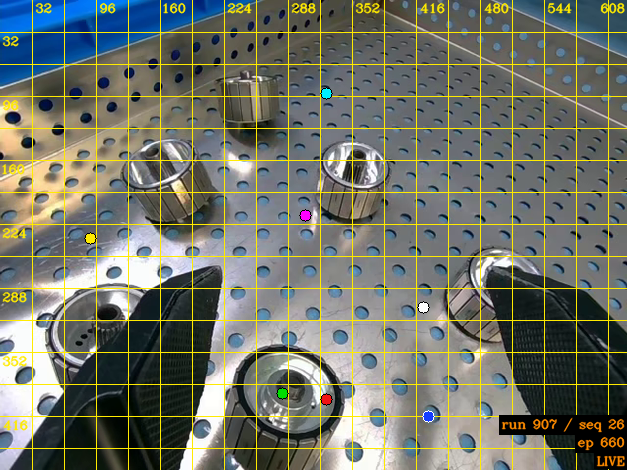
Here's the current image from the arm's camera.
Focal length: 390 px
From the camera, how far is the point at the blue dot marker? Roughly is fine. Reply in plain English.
The depth is 6 in.
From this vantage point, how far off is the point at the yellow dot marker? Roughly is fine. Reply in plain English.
Somewhere near 7 in.
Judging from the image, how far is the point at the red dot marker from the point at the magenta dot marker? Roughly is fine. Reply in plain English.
Around 4 in, point to point.
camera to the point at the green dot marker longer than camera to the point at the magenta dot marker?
no
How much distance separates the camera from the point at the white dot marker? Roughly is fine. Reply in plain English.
7 in or so.
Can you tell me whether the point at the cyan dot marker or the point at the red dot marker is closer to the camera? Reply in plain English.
That would be the point at the red dot marker.
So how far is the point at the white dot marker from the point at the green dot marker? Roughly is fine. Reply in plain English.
Approximately 3 in.
